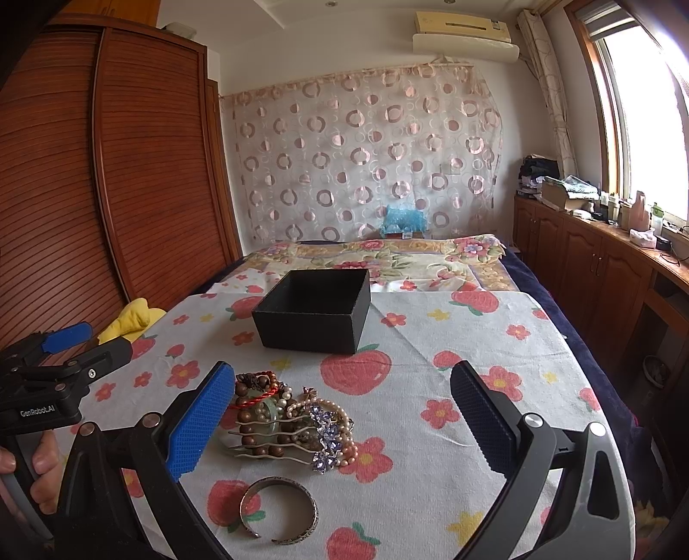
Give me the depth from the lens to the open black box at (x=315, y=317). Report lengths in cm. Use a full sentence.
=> The open black box at (x=315, y=317) is at a depth of 29.5 centimeters.
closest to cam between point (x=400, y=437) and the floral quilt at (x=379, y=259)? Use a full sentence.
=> In the depth comparison of point (x=400, y=437) and the floral quilt at (x=379, y=259), the closer one is point (x=400, y=437).
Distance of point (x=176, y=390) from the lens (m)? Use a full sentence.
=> Point (x=176, y=390) lies at roughly 0.270 meters from the camera.
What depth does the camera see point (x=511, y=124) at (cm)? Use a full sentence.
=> In camera coordinates, point (x=511, y=124) has a depth of 152.1 centimeters.
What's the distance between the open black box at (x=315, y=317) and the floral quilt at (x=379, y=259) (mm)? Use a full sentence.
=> The 3D distance between the open black box at (x=315, y=317) and the floral quilt at (x=379, y=259) comes to 1085 millimeters.
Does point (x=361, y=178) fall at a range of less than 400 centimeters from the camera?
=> Yes.
